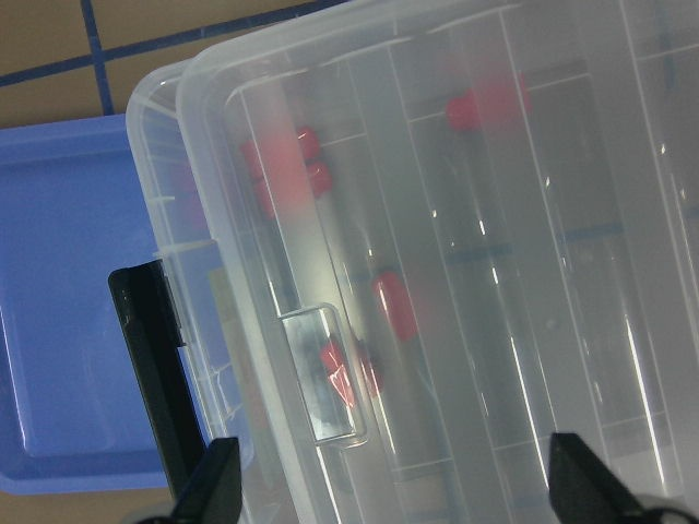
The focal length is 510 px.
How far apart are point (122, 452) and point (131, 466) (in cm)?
1.9

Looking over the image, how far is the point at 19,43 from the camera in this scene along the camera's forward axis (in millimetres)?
455

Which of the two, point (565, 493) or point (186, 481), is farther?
point (186, 481)

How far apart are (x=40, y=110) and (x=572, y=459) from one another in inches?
20.08

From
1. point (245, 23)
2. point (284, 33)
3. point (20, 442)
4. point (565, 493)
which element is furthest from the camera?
point (20, 442)

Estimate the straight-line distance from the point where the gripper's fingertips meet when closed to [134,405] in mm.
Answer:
395

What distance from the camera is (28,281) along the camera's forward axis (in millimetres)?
474

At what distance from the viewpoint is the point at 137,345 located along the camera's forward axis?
289 mm

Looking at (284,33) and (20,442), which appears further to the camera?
(20,442)

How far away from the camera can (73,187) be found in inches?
18.21

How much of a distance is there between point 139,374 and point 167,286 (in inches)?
2.11

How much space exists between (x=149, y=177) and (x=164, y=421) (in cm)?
14.1

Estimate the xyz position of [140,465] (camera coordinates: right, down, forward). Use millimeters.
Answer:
(-201, 192, 473)

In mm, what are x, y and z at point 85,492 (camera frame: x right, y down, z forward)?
(-263, 227, 492)

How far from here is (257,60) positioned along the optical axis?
0.278 metres

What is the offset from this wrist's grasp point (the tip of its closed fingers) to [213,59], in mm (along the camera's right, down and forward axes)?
(-89, -169, 116)

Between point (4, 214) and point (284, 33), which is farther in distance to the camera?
point (4, 214)

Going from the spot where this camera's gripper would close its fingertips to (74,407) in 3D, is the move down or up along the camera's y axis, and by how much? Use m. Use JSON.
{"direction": "down", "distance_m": 0.083}

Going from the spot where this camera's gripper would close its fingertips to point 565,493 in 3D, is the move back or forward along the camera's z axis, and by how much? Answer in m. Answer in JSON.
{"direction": "back", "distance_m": 0.026}

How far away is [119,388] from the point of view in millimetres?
478

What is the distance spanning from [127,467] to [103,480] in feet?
0.082

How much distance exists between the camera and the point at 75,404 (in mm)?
483

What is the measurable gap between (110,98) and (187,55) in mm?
80

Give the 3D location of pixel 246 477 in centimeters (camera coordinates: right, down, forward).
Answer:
(-6.7, 13.4, 31.2)

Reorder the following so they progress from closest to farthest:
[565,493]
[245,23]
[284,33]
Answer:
[565,493], [284,33], [245,23]

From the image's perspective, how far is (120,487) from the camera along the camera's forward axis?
0.472 m

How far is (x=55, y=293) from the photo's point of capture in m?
0.473
